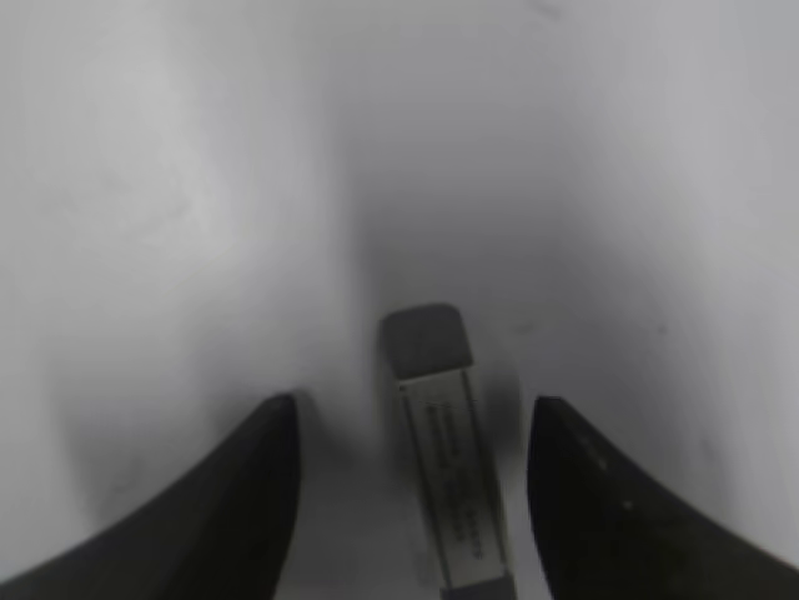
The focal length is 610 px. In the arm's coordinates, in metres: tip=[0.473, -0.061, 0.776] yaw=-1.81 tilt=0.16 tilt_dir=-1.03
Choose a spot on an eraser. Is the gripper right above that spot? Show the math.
Eraser: pixel (447, 475)
Going straight down, the gripper lands at: (411, 439)
Offset right in the picture ≈ 0.007 m
Offset up in the picture ≈ -0.009 m
Picture right, in the arm's axes = (cos(yaw), sin(yaw)) = (cos(-1.81), sin(-1.81)) = (-0.237, -0.972)
Picture up, in the arm's axes = (-sin(yaw), cos(yaw)) = (0.972, -0.237)
Move = offset right × picture right + offset up × picture up = 0.007 × (-0.237, -0.972) + (-0.009) × (0.972, -0.237) = (-0.010, -0.005) m
Target = tip + move = (0.473, -0.061) + (-0.010, -0.005) = (0.463, -0.066) m
Distance to move = √((-0.010)² + (-0.005)²) = 0.011 m
Lined up (within 0.02 m)? 0.011 < 0.02, so yes
